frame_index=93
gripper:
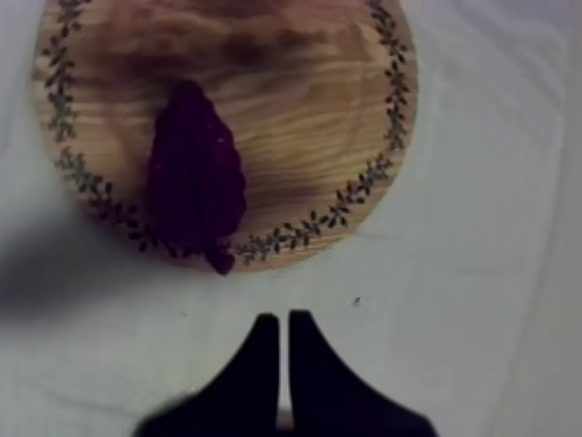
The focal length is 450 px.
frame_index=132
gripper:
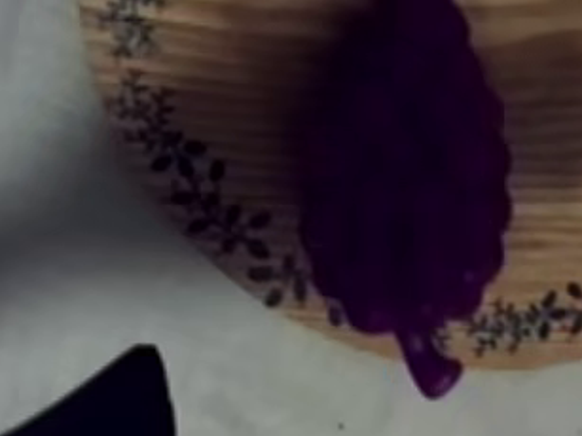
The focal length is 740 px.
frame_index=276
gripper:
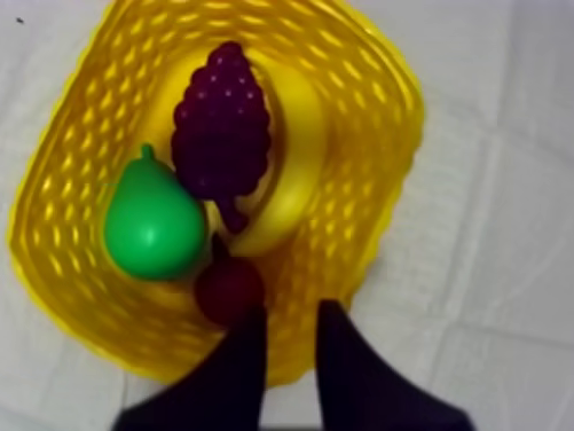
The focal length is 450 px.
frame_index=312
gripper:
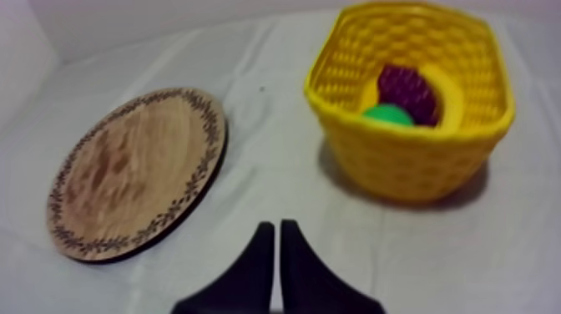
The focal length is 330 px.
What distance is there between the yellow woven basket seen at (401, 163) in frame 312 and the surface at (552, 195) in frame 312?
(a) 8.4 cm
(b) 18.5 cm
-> b
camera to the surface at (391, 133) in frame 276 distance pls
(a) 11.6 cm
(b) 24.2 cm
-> b
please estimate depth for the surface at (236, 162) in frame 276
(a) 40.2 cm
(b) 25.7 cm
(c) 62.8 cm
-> b
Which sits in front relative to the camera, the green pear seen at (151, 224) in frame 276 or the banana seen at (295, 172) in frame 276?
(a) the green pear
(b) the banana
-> a
